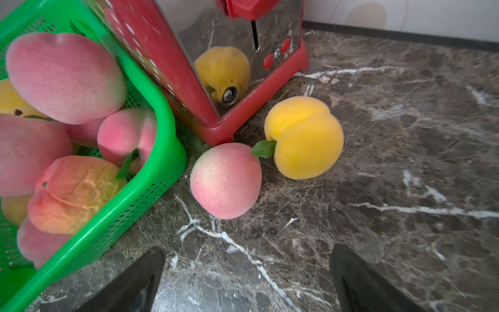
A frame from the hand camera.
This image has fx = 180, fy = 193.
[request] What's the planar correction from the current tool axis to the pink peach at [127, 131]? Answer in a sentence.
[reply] The alignment correction needed for the pink peach at [127, 131] in the gripper's frame is 5.2 inches to the left and 0.9 inches up.
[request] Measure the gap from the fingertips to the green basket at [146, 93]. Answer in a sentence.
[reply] Right now, the green basket at [146, 93] is 6.6 inches from the gripper tips.
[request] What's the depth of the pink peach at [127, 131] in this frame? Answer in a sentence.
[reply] The pink peach at [127, 131] sits 7.5 inches from the camera.
